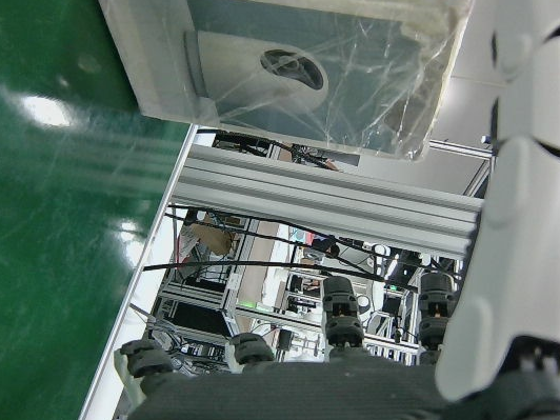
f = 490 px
Between the surface at 347,137 and the surface at 137,361, the one that comes first in depth is the surface at 137,361.
Between the surface at 146,371 and the surface at 247,88, the one that comes first in depth is the surface at 146,371.
Between the surface at 476,391 and the surface at 394,119, the one that comes first in depth is the surface at 476,391.
The estimated depth of the surface at 40,252 from the camera is 20.6 cm.
Going straight from the surface at 347,137 to the surface at 137,361 covers 13.6 cm.
